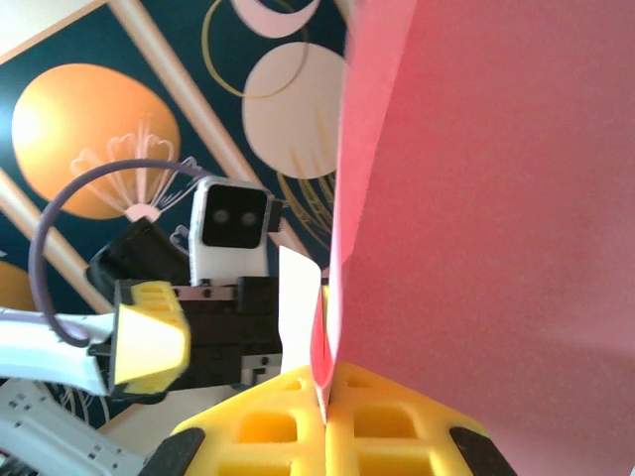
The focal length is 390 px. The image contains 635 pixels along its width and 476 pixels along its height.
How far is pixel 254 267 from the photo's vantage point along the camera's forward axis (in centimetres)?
27.1

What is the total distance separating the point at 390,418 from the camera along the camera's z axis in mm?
71

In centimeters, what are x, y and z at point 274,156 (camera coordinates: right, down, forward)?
(-8.3, -16.7, 76.2)

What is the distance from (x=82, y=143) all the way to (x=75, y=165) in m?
0.040

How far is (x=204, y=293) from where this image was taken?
0.833ft

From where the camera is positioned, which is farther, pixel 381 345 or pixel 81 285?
pixel 81 285

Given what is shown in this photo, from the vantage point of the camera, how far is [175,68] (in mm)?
692

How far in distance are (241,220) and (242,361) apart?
91mm

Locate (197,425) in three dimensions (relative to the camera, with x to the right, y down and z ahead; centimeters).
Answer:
(-2.0, 3.1, 6.5)

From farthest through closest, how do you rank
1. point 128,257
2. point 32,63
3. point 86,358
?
point 32,63, point 86,358, point 128,257

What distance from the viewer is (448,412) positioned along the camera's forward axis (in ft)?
0.222

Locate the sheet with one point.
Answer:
(486,198)

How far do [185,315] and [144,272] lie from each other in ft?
0.253

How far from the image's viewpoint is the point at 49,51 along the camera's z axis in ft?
2.104

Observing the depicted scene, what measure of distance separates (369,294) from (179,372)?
0.090 metres

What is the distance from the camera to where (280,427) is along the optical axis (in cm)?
7.2

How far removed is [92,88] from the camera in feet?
2.184

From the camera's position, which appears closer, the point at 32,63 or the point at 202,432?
the point at 202,432
